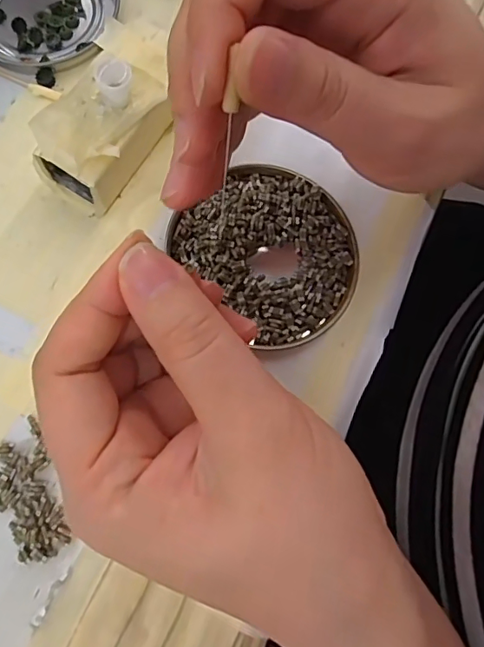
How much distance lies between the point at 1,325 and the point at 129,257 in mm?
100

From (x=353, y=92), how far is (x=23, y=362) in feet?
0.52

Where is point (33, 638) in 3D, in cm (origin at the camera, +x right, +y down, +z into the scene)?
(-7.2, 10.3, 19.2)

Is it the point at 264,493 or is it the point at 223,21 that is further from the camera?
the point at 264,493

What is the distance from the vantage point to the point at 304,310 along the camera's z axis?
0.21 meters

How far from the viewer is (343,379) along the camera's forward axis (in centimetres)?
21.9

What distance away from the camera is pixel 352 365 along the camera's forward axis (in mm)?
220

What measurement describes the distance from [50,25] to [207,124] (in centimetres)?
16.5

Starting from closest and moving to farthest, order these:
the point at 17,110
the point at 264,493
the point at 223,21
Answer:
the point at 223,21, the point at 264,493, the point at 17,110

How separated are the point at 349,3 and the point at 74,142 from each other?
114 millimetres

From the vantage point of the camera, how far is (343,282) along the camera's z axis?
0.22 metres

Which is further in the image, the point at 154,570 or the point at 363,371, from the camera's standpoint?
the point at 363,371

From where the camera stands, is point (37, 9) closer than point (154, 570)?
No

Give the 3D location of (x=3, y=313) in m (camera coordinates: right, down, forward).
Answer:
(-0.100, -0.005, 0.205)

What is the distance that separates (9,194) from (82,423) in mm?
128

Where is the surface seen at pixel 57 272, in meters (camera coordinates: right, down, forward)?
(-0.080, -0.023, 0.211)

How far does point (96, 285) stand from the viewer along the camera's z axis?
13.8cm

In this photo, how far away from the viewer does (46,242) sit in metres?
0.21

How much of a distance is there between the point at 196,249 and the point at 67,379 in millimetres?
90

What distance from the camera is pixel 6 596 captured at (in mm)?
194

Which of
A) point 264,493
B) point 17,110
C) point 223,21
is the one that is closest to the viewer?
point 223,21

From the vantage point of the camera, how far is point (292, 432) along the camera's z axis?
134 mm

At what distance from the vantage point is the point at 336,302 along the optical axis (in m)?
0.22
